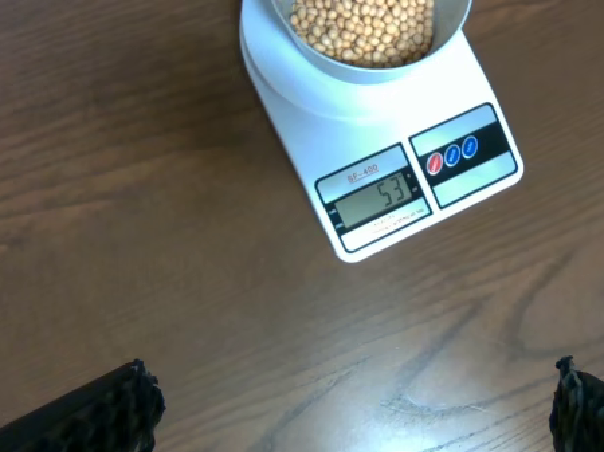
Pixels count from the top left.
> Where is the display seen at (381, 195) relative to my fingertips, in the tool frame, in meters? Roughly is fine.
It's 0.01 meters to the right, 0.03 meters down and 0.21 meters forward in the gripper's frame.
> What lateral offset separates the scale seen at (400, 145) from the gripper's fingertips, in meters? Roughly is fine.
I'd say 0.03 meters to the right.
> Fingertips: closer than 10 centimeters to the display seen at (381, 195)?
No
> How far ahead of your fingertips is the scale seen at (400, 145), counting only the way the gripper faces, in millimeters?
About 232 millimeters, forward only.
